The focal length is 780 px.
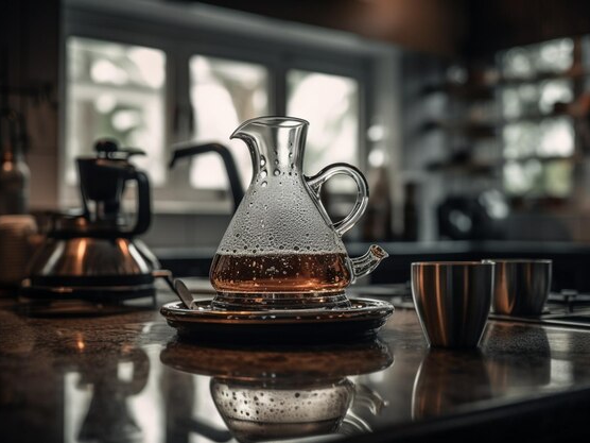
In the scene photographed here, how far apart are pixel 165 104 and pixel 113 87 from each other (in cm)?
26

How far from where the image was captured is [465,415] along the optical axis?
0.47 m

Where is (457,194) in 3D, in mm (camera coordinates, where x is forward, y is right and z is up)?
(4525, 942, 153)

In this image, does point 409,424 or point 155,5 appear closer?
point 409,424

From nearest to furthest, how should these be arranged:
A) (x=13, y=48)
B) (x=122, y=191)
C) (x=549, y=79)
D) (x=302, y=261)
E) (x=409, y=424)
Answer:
(x=409, y=424) → (x=302, y=261) → (x=122, y=191) → (x=13, y=48) → (x=549, y=79)

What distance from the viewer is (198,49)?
3.67 metres

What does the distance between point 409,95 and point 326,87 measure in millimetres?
487

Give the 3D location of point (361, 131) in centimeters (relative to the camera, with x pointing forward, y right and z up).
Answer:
(440, 37, 51)

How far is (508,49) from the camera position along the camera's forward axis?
449 centimetres

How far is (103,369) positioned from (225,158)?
703mm

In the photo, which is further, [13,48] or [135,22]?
[135,22]

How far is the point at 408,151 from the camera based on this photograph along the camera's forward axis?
14.4ft

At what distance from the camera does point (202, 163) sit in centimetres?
371

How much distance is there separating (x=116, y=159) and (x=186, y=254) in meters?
1.55

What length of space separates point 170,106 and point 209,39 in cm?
41

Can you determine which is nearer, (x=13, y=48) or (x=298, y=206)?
(x=298, y=206)

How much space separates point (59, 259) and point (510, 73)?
148 inches

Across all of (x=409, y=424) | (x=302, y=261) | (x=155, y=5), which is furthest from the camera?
(x=155, y=5)

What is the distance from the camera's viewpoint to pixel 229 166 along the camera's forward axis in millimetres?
1346

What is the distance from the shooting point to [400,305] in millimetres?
1201

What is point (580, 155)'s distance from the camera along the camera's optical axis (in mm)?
4061

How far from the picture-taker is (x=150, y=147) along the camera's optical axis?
11.6 feet

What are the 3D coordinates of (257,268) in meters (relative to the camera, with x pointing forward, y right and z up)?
(0.80, -0.04, -0.05)
